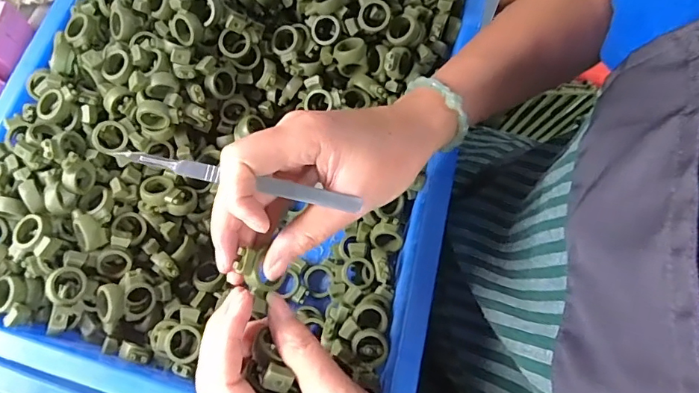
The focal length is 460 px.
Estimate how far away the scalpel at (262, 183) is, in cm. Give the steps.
Edge pixels: (116, 154), (362, 205)
True span ≈ 13.9 cm
Span in the image = √((362 − 116)² + (205 − 154)²) = 251 px
Depth = focal length × true span ÷ span in the image = 460 × 13.9 ÷ 251 = 25.5 cm
